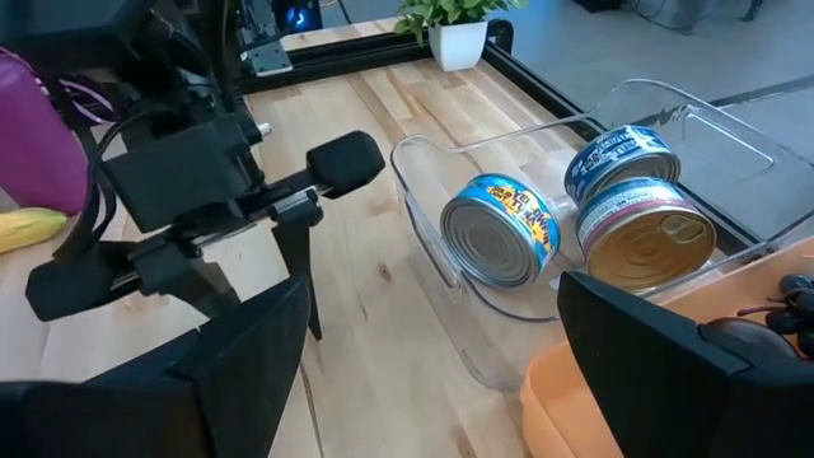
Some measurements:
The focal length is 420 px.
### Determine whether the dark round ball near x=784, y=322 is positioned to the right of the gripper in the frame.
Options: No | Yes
Yes

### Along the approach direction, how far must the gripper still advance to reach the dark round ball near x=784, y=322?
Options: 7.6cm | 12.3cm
12.3cm

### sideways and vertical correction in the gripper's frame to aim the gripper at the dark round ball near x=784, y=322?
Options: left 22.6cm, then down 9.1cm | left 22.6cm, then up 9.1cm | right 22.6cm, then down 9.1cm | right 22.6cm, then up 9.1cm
right 22.6cm, then down 9.1cm

